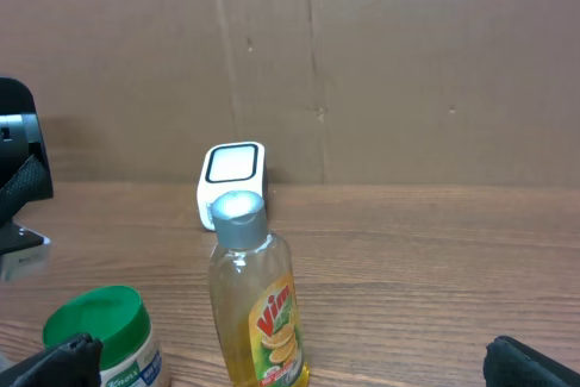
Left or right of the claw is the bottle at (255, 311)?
That's left.
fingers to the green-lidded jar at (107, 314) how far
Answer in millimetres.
Distance is 210 millimetres.
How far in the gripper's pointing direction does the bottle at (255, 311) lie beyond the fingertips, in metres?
Approx. 0.111 metres.
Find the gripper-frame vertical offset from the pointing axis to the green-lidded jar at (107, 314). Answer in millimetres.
Go 98 millimetres down.
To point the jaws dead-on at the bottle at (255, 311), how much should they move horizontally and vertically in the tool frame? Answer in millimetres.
It's 28 millimetres left and 76 millimetres down.
